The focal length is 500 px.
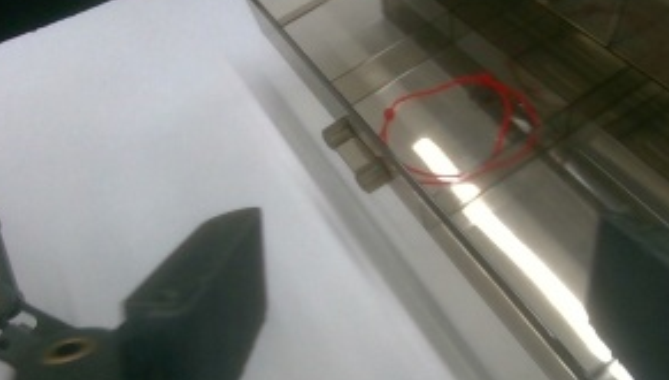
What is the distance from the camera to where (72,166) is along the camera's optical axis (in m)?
0.280

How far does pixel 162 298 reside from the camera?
0.235ft

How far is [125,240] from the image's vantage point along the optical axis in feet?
0.802

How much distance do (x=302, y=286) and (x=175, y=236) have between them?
0.069 meters

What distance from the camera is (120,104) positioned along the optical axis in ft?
0.997

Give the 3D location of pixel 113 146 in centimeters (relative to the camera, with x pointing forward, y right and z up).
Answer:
(28.4, -11.9, 2.4)

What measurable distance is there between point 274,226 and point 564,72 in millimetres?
166

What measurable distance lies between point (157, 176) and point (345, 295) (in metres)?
0.123

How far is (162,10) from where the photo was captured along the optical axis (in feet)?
1.161

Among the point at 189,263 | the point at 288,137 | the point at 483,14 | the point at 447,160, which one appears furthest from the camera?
the point at 483,14

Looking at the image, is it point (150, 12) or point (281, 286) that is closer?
point (281, 286)

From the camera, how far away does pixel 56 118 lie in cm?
30.6

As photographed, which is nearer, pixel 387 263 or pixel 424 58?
pixel 387 263

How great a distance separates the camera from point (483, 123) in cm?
24.3

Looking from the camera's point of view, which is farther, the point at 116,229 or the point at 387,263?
the point at 116,229

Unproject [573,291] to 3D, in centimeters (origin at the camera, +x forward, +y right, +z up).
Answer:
(18.7, 9.4, -4.0)

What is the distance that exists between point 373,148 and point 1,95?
0.265 metres

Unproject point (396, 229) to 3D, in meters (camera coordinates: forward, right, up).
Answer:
(0.220, 0.028, -0.017)

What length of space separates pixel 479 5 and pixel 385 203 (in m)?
0.144

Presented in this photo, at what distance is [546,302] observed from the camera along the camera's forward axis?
186 millimetres

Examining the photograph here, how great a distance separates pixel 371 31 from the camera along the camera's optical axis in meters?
0.299

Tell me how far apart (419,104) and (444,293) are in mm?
105

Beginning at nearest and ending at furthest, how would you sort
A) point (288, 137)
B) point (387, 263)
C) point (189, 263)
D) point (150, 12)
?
point (189, 263) → point (387, 263) → point (288, 137) → point (150, 12)
